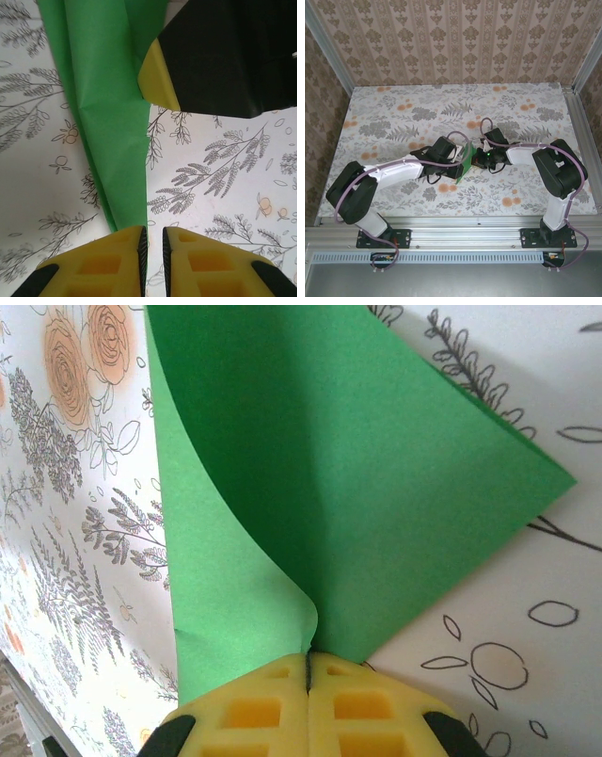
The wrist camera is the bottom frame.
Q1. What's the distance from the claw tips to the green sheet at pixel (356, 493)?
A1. 5.0 cm.

